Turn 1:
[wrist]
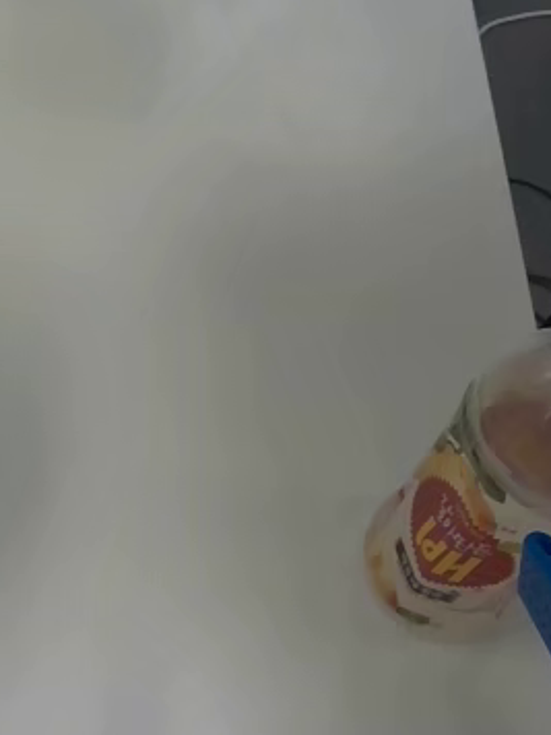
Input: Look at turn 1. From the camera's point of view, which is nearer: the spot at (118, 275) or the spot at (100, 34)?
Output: From the camera's viewpoint, the closer of the spot at (118, 275) and the spot at (100, 34) is the spot at (118, 275).
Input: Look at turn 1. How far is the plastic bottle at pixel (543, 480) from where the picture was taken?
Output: The z-distance from the camera to the plastic bottle at pixel (543, 480) is 25.1 centimeters.
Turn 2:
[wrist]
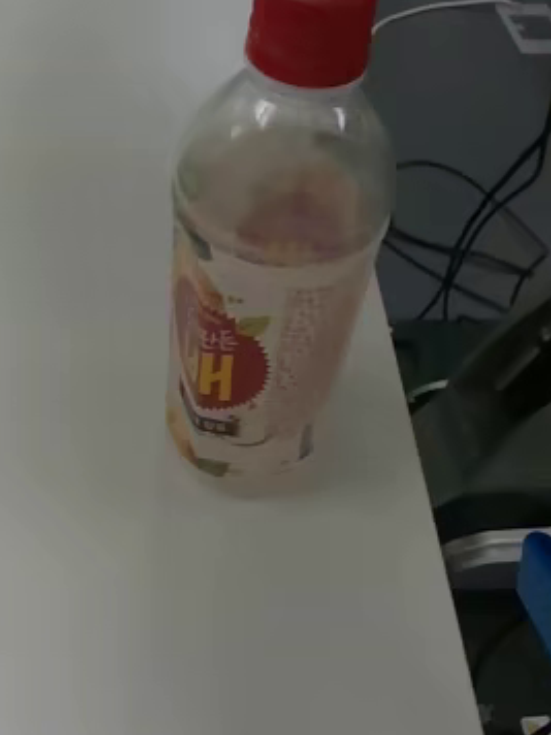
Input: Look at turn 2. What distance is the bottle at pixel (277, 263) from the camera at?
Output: The bottle at pixel (277, 263) has a depth from the camera of 23.2 centimeters.
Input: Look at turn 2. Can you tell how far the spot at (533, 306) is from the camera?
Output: The spot at (533, 306) sits 71.4 centimeters from the camera.
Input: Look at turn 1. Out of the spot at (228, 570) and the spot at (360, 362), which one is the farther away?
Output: Of the spot at (228, 570) and the spot at (360, 362), the camera is farther from the spot at (360, 362).
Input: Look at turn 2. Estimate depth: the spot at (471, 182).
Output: The spot at (471, 182) sits 164.1 centimeters from the camera.
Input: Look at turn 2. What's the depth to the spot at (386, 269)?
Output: The z-distance from the camera to the spot at (386, 269) is 147.8 centimeters.
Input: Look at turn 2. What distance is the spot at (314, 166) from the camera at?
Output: Seen from the camera, the spot at (314, 166) lies at a depth of 21.8 centimeters.
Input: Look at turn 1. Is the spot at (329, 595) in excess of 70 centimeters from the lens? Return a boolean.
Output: false
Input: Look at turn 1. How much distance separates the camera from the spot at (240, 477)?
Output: The spot at (240, 477) has a depth from the camera of 40.3 centimeters.
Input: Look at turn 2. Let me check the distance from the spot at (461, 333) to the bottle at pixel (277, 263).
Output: The straight-line distance between the spot at (461, 333) and the bottle at pixel (277, 263) is 90.4 centimeters.
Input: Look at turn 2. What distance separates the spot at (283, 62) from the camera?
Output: Measured from the camera, the spot at (283, 62) is 19.9 centimeters away.
